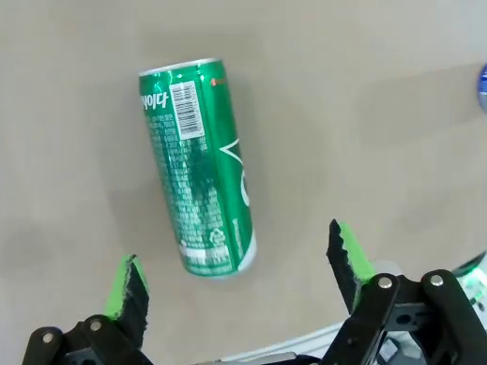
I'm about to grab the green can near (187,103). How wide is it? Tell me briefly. I'd put it at 5.0 cm.
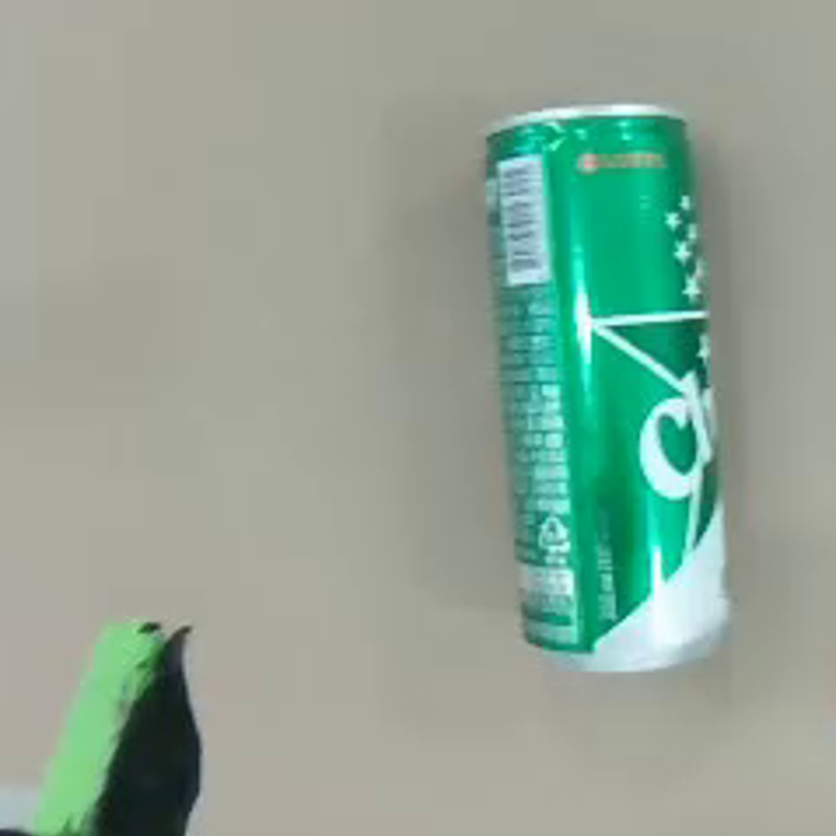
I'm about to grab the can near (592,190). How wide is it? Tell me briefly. I'd put it at 5.0 cm.
